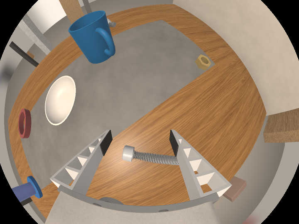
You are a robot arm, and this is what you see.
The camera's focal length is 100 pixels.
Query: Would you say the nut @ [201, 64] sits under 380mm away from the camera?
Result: yes
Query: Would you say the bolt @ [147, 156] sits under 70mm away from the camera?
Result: no
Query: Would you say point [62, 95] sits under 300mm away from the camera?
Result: yes
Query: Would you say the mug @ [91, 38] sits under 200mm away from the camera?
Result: yes
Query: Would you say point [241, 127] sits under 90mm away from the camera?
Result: no
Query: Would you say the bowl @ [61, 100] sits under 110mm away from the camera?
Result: no
